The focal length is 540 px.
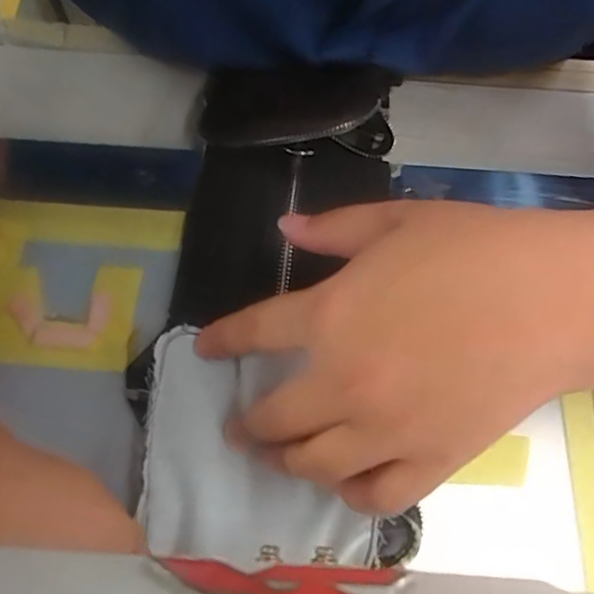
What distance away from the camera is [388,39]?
331 millimetres

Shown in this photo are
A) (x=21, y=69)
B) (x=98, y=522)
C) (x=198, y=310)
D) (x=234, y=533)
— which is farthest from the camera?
(x=21, y=69)

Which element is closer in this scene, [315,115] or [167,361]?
[167,361]

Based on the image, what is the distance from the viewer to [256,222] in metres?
0.311

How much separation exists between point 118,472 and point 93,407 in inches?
1.43

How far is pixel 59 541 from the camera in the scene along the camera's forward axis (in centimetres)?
18.3

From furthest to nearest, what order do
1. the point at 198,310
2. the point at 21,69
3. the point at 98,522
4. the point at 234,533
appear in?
the point at 21,69, the point at 198,310, the point at 234,533, the point at 98,522

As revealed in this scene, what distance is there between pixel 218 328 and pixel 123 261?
89 mm

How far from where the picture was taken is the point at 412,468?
8.11 inches

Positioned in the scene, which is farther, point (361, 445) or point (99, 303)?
point (99, 303)

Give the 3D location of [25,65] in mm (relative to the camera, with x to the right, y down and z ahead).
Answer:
(-187, -159, 372)

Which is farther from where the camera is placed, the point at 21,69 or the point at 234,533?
the point at 21,69

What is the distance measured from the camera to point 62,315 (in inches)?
11.71

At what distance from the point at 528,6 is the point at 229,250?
7.98 inches

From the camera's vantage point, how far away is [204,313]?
0.957 feet

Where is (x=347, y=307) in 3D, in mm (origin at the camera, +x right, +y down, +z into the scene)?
(18, 4, 197)

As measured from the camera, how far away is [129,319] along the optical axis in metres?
0.295

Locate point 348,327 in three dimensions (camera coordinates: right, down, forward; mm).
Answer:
(18, 11, 195)

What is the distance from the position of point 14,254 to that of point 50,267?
2.1 centimetres

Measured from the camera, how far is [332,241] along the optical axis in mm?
246

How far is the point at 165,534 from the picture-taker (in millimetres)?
245

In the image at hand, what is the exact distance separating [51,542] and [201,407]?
0.315 ft

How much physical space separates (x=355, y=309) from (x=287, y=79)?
0.196 m
